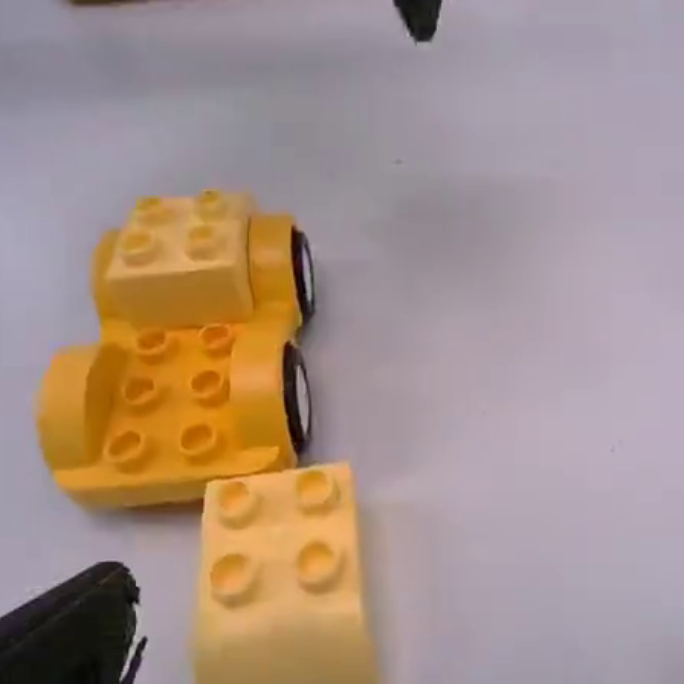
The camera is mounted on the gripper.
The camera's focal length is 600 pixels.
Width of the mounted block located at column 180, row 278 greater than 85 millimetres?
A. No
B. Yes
A
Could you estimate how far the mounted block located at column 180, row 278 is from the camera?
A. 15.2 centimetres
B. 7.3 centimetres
A
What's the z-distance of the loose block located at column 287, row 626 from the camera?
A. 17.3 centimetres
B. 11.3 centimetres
B
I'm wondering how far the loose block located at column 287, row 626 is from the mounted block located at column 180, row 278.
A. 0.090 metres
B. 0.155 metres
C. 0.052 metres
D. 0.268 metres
A
